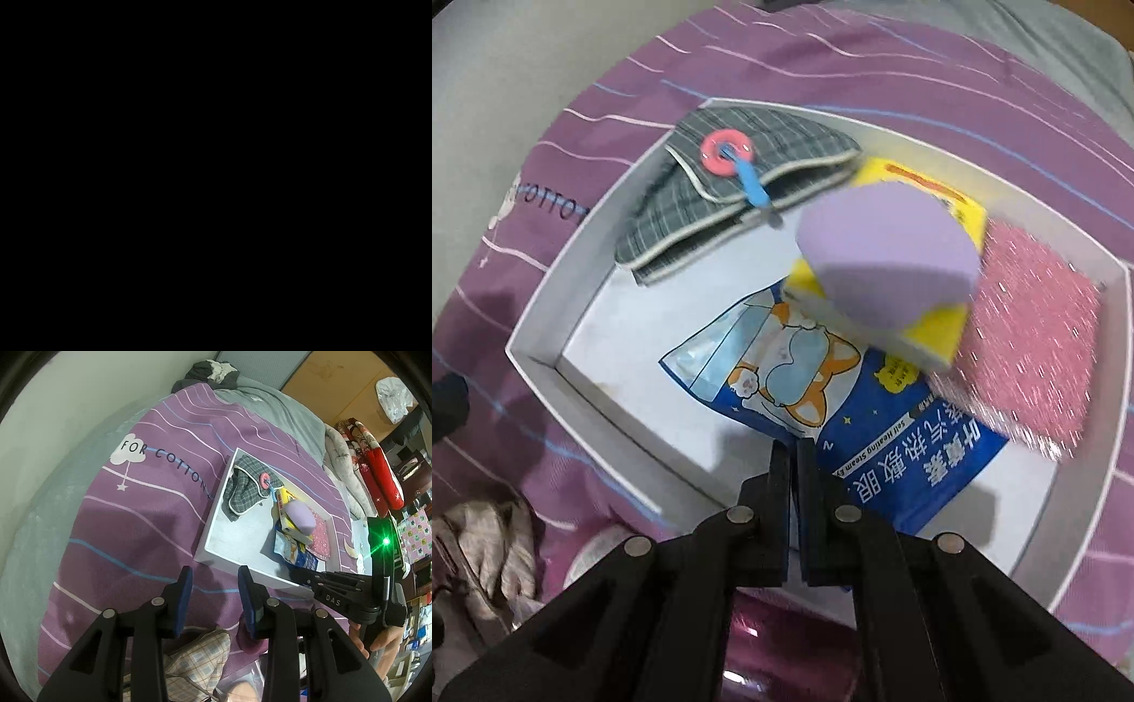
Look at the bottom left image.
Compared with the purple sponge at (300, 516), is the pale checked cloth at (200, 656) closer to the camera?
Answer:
Yes
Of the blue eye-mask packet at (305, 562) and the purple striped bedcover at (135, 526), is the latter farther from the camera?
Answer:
No
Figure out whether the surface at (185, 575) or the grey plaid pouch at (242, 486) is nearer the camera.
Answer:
The surface at (185, 575)
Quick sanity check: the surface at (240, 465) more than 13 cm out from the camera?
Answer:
Yes
